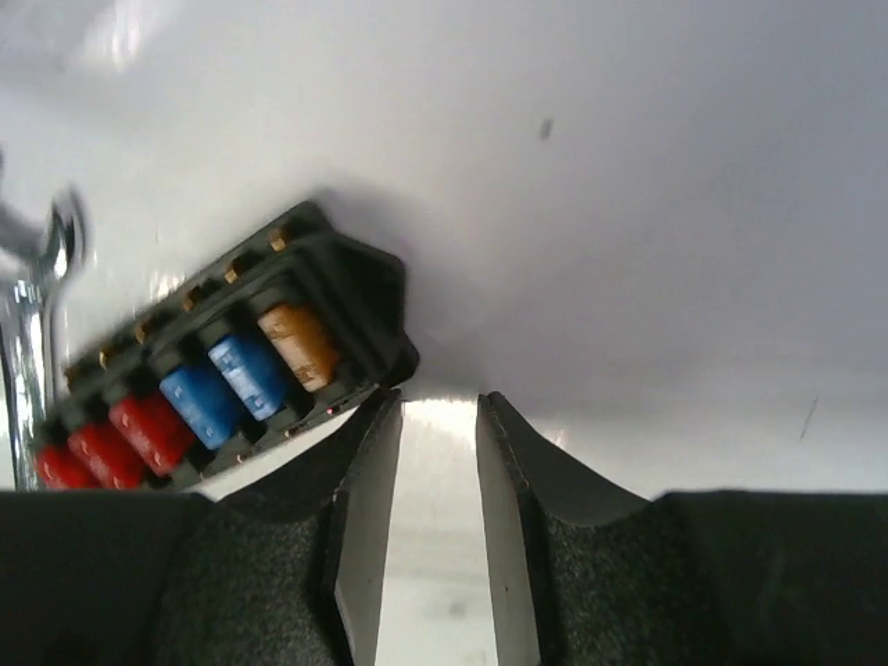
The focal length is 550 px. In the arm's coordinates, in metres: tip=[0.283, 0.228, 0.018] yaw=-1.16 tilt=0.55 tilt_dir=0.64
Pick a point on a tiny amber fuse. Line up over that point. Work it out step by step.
Tiny amber fuse: pixel (294, 329)
Where the gripper would land: (432, 390)
Gap right in the image ≈ -0.028 m
Gap up in the image ≈ 0.026 m
Image right, in the arm's axes = (cos(yaw), sin(yaw)) = (cos(-1.16), sin(-1.16)) = (0.399, -0.917)
Image up, in the arm's axes = (-sin(yaw), cos(yaw)) = (0.917, 0.399)
Move = gap right × image right + gap up × image up = -0.028 × (0.399, -0.917) + 0.026 × (0.917, 0.399) = (0.013, 0.036) m
Target = tip + move = (0.283, 0.228) + (0.013, 0.036) = (0.296, 0.264) m
Length of the move = √(0.013² + 0.036²) = 0.038 m
Lined up to begin with (within 0.02 m)? 0.038 ≥ 0.02, so no
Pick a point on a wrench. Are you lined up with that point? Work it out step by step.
Wrench: pixel (47, 255)
Where the gripper would land: (432, 390)
Gap right in the image ≈ -0.109 m
Gap up in the image ≈ 0.038 m
Image right, in the arm's axes = (cos(yaw), sin(yaw)) = (cos(-1.16), sin(-1.16)) = (0.399, -0.917)
Image up, in the arm's axes = (-sin(yaw), cos(yaw)) = (0.917, 0.399)
Move = gap right × image right + gap up × image up = -0.109 × (0.399, -0.917) + 0.038 × (0.917, 0.399) = (-0.009, 0.115) m
Target = tip + move = (0.283, 0.228) + (-0.009, 0.115) = (0.274, 0.343) m
Length of the move = √((-0.009)² + 0.115²) = 0.115 m
Lined up (within 0.02 m)? 0.115 ≥ 0.02, so no
